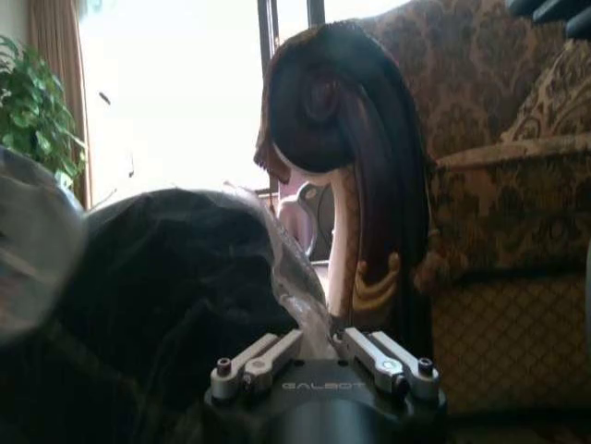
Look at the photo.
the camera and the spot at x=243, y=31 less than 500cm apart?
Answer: yes
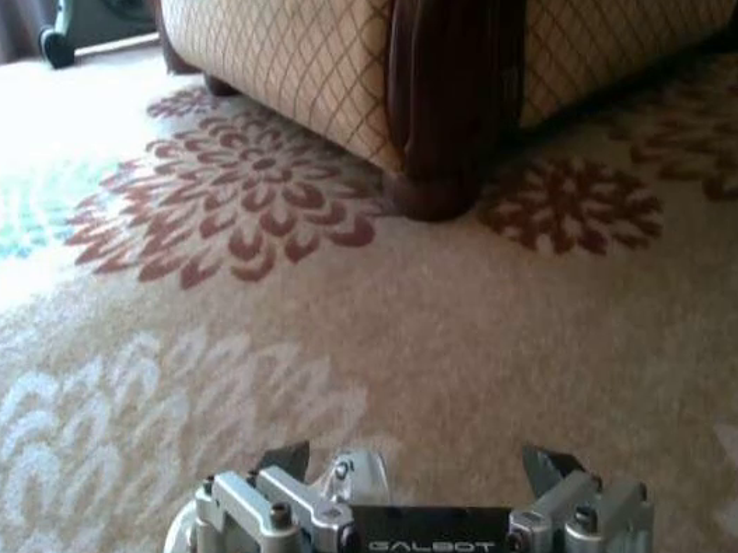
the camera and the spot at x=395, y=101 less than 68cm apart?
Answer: yes
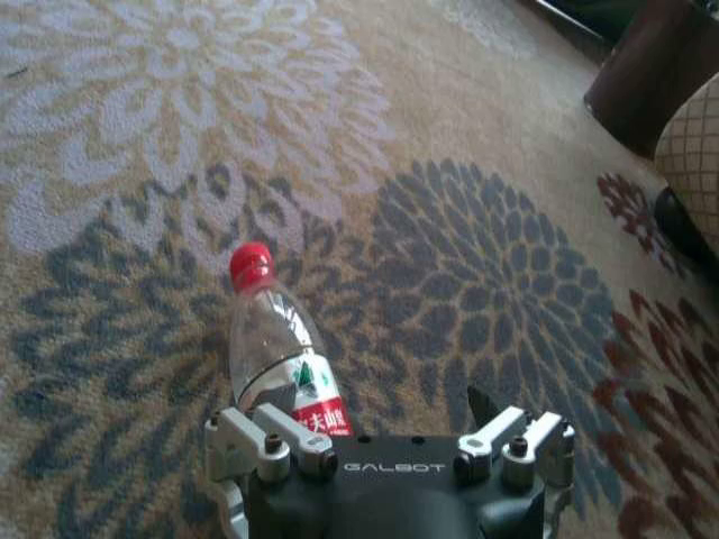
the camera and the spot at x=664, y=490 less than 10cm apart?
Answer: no
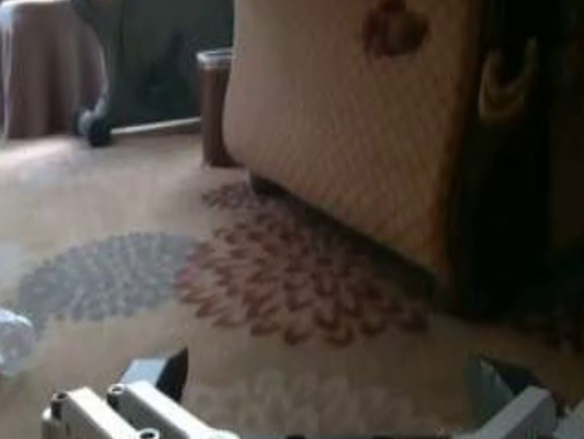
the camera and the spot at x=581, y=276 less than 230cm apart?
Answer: yes
